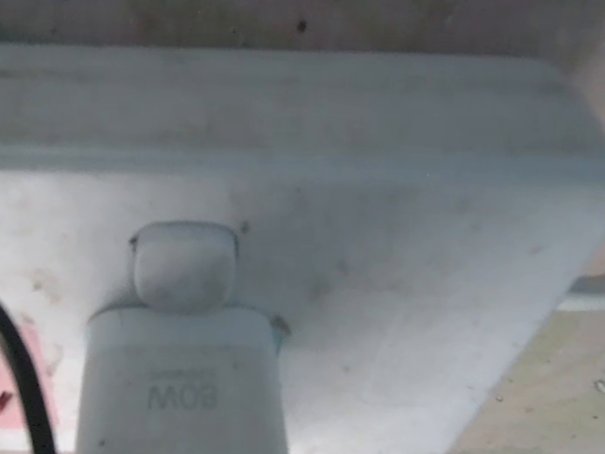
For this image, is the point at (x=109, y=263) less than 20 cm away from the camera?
yep
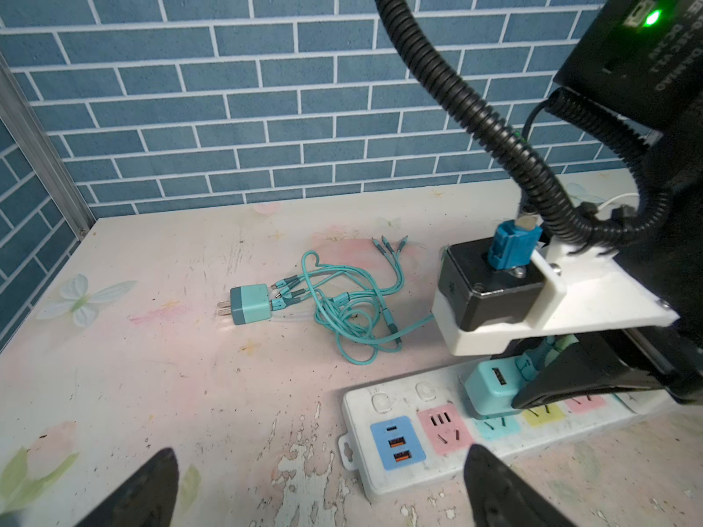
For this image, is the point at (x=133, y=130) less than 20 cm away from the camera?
nope
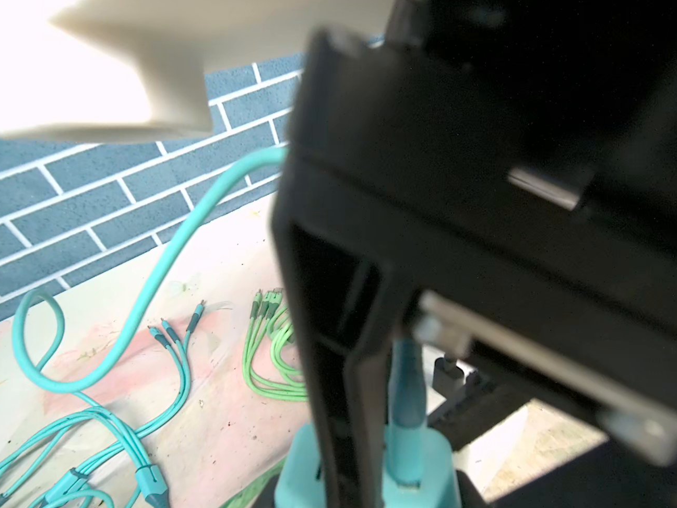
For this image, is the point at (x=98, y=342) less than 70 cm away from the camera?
yep
